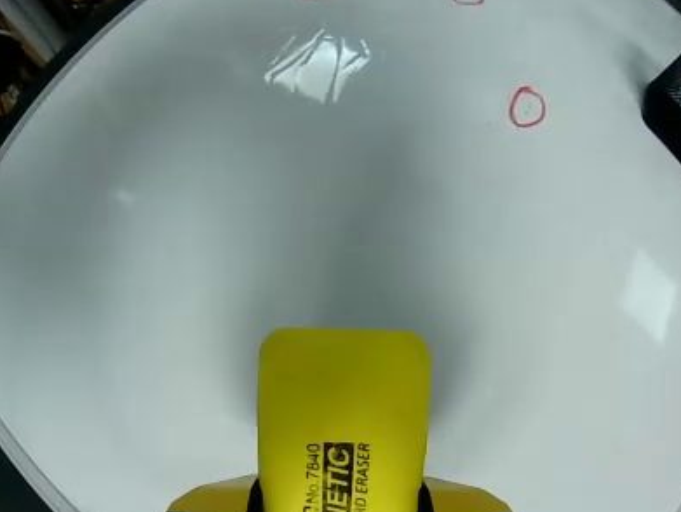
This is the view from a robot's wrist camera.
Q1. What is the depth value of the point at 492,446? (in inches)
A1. 5.6

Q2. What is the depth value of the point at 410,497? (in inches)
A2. 3.1

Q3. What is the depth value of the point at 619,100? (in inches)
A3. 8.0

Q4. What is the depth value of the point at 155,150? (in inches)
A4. 7.2

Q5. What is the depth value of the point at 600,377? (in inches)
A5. 5.9

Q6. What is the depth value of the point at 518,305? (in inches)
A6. 6.3

